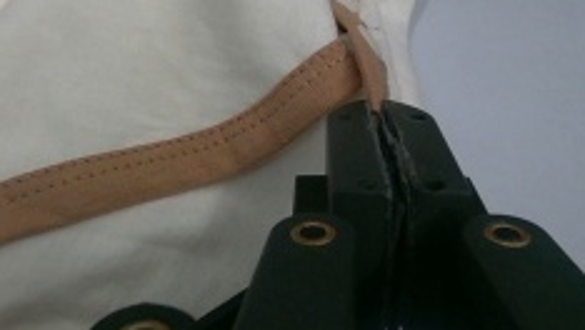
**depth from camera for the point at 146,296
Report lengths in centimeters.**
I'd say 11.0 centimeters.

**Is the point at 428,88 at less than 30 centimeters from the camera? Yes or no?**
yes

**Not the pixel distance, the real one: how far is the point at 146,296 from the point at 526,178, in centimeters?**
My estimate is 10.9 centimeters.

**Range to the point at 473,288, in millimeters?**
It's 67 millimeters away.

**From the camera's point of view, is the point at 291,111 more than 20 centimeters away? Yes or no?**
no

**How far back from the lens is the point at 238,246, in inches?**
Approximately 4.8 inches.

